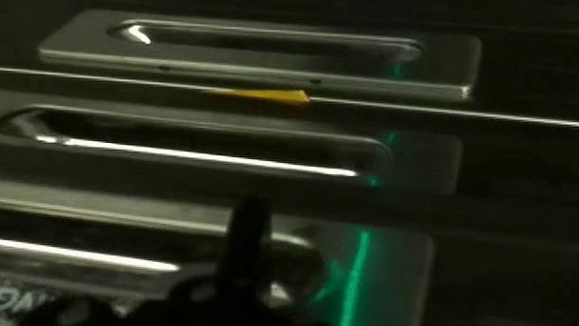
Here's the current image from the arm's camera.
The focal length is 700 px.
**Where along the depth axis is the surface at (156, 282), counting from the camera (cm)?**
It's about 21.3 centimetres away.

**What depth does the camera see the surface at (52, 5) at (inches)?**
It's about 16.7 inches away.

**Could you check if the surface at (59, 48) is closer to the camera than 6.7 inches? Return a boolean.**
false

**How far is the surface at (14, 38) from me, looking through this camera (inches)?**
15.2 inches or so.

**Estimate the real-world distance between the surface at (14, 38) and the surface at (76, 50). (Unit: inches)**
They're about 1.6 inches apart.

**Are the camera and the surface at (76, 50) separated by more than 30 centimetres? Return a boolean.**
true

